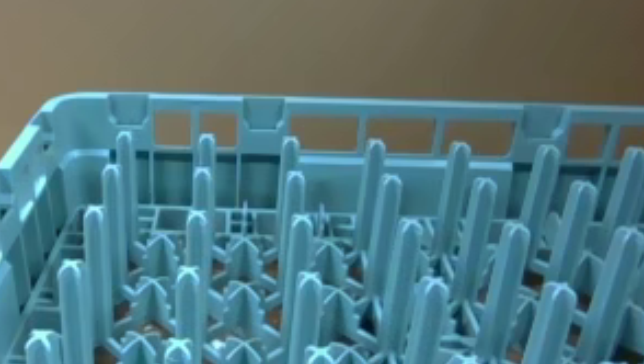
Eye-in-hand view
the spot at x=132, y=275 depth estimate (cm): 44.2
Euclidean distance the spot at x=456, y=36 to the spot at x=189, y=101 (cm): 24.6
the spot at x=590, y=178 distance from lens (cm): 53.5
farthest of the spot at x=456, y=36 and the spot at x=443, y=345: spot at x=456, y=36
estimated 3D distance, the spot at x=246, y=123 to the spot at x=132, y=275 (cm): 13.0
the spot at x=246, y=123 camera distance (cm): 49.1
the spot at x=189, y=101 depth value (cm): 48.3
